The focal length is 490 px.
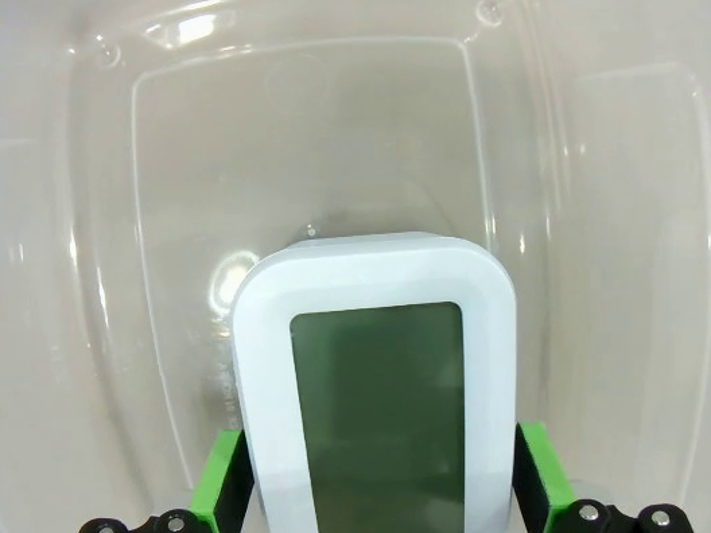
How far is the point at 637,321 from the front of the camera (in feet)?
0.523

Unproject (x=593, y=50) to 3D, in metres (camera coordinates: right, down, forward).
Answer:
(0.079, -0.075, 0.143)

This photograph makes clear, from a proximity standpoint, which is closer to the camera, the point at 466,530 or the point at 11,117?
the point at 466,530

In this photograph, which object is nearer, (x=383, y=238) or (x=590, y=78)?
(x=383, y=238)

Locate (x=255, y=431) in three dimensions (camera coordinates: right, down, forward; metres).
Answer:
(-0.023, 0.037, 0.105)

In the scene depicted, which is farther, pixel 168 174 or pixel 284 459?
pixel 168 174

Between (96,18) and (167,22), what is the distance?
30mm

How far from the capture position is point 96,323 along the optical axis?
0.523 feet

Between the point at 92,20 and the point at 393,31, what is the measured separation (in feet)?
0.353

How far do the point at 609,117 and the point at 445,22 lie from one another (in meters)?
0.064

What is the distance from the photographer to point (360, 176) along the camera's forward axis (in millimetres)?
156

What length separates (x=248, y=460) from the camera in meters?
0.128

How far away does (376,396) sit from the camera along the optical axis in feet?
0.345

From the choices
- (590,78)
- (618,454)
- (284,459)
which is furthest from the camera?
(618,454)

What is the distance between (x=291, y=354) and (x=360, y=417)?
21 millimetres

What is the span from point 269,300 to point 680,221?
14.8 cm

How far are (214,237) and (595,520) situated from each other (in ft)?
0.447

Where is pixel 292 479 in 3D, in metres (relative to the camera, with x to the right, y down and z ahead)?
(-0.015, 0.049, 0.106)

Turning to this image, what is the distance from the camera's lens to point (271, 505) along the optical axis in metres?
0.106

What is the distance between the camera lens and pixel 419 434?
0.346 ft

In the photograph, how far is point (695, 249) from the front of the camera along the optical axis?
155 mm

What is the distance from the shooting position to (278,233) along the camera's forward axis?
0.518ft

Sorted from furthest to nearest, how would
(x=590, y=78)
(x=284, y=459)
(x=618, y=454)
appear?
1. (x=618, y=454)
2. (x=590, y=78)
3. (x=284, y=459)
